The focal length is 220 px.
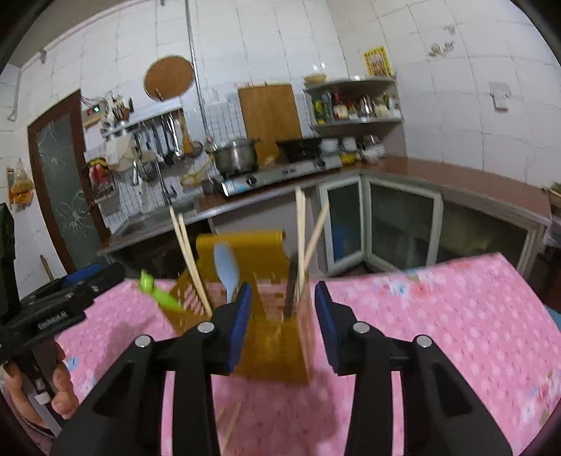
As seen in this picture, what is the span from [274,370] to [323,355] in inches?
3.01

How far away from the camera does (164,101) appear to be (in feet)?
3.635

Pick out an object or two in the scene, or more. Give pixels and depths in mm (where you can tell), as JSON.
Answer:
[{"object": "light blue spatula", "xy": [226, 270], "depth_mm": 232}, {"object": "dark-handled utensil", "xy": [290, 291]}, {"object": "pink cloth", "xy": [438, 315], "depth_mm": 242}, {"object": "yellow utensil holder", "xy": [277, 347], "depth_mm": 177}, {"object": "green-handled utensil", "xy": [159, 294], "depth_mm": 189}]

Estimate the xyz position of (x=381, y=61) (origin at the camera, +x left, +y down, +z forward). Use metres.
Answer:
(-0.797, -1.336, 1.179)

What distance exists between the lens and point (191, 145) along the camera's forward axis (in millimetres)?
1234

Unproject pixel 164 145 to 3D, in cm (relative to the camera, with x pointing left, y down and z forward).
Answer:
(76.9, -55.8, 119.5)

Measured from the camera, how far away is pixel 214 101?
1.259 metres

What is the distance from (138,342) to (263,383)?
213mm

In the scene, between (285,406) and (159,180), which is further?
(159,180)

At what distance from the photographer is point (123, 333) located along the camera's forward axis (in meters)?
0.303

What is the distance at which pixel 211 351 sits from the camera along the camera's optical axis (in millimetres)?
70

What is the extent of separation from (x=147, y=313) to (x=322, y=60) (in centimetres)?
207.6

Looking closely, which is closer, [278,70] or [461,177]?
[461,177]

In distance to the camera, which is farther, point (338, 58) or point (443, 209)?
point (338, 58)

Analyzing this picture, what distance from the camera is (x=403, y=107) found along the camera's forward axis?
1236 mm

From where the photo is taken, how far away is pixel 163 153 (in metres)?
1.199

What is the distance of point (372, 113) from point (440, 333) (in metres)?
1.538

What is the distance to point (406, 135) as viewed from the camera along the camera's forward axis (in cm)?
133.1
